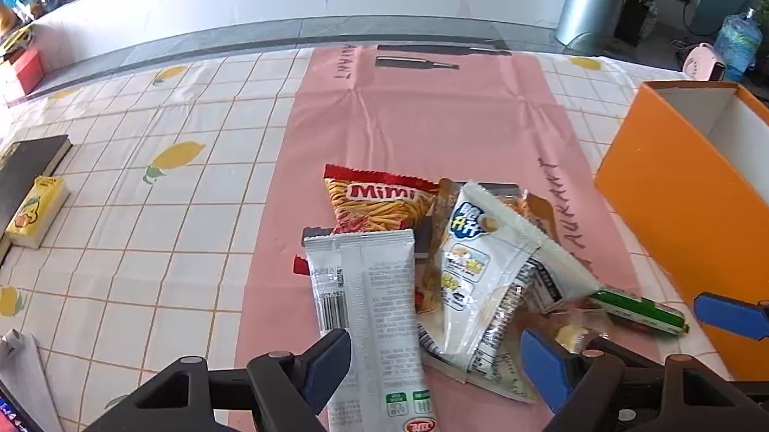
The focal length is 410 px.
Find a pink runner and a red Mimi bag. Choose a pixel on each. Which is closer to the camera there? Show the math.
Pink runner: at (434, 116), depth ≈ 38.2 cm
Red Mimi bag: at (379, 200), depth ≈ 25.6 cm
Compare the depths: 25.6 < 38.2
Closer to the camera: red Mimi bag
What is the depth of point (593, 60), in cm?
52.5
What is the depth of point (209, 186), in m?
0.298
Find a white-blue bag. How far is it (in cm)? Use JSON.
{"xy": [478, 279], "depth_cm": 21.9}
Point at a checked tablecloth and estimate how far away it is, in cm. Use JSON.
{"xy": [162, 202], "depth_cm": 28.1}
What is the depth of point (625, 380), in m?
0.088
